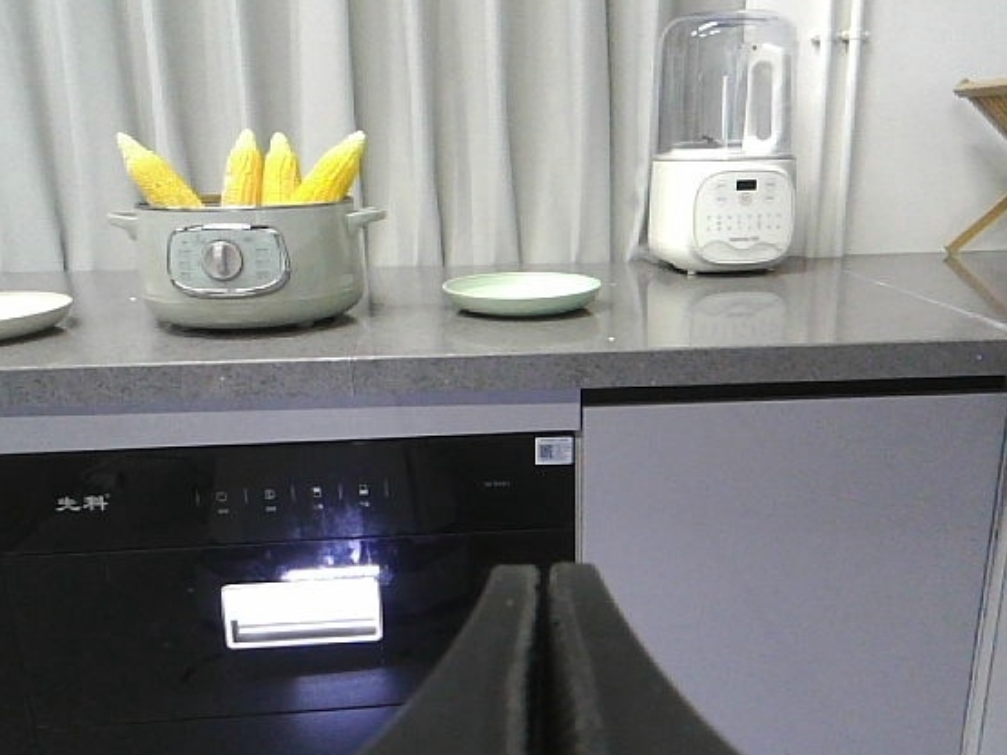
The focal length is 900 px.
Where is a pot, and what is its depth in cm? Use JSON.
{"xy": [242, 267], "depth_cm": 91.2}
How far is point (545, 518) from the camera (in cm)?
94.2
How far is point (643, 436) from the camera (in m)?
0.921
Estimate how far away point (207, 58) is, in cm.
136.3
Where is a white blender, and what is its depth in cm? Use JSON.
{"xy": [721, 153], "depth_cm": 127.6}
